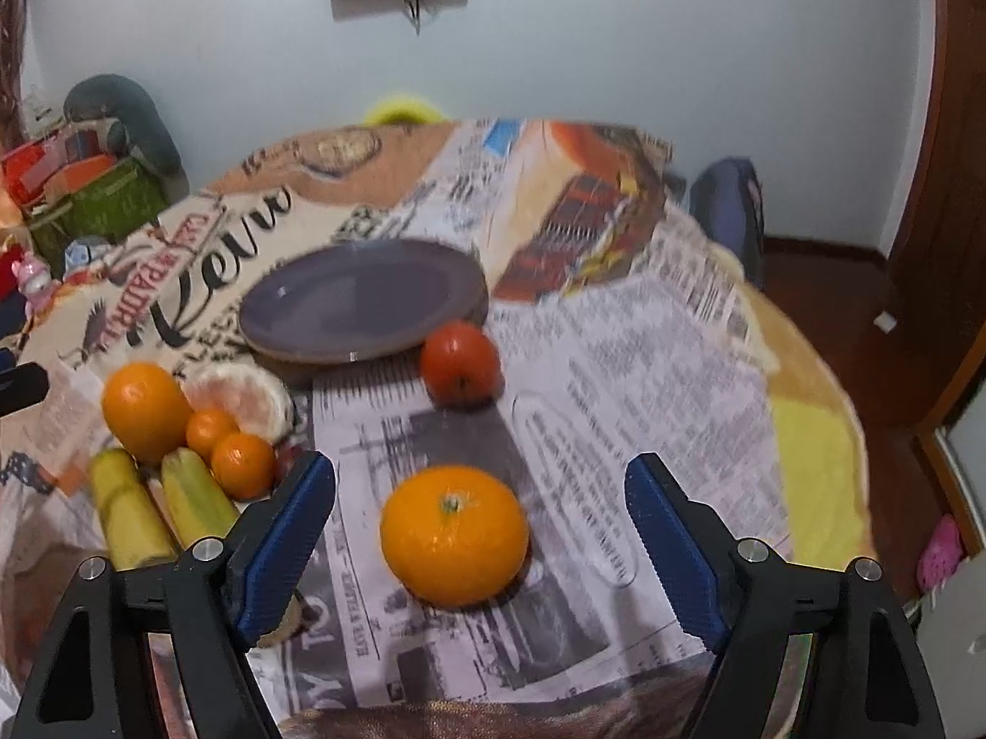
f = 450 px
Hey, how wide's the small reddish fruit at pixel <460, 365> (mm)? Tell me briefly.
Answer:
Around 45 millimetres, I'd say.
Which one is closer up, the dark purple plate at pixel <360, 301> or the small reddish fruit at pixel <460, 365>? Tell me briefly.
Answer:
Pretty sure it's the small reddish fruit.
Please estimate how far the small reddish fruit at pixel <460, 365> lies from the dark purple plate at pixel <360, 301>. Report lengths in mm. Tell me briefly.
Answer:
About 137 millimetres.
